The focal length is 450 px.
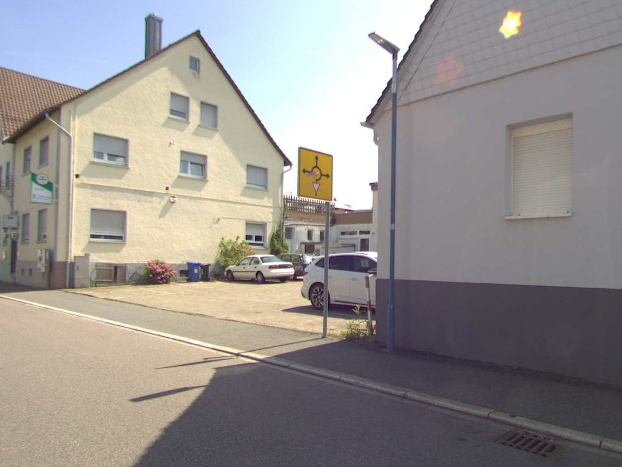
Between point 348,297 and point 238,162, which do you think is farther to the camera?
point 238,162

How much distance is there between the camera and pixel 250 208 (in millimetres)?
28534

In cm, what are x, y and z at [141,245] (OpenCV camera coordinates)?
(-862, 62, 2394)

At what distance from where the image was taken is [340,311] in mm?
12324

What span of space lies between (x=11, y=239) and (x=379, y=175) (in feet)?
89.8

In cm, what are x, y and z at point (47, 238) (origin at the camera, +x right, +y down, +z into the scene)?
(-1246, 24, 2261)

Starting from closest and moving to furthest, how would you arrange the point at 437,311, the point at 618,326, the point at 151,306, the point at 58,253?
the point at 618,326 → the point at 437,311 → the point at 151,306 → the point at 58,253

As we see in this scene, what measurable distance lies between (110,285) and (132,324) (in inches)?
519

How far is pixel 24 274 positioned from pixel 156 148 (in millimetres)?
9562

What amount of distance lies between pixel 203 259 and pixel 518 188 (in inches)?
869

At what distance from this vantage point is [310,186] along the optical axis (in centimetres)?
794

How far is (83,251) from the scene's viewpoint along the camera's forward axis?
22.1 m

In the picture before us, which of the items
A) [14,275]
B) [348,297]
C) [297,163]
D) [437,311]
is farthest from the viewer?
[14,275]

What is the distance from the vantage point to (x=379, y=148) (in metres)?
7.88

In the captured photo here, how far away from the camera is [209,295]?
59.2ft

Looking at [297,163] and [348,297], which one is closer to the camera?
[297,163]

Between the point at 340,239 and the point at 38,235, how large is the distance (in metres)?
18.2

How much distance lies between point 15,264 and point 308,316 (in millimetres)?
23564

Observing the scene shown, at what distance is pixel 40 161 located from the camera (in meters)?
24.3

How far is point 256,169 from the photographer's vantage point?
95.7 feet

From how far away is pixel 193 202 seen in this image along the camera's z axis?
26.0m

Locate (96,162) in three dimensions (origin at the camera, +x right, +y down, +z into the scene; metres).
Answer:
(-10.25, -3.31, 22.85)

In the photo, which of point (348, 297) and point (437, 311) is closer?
point (437, 311)
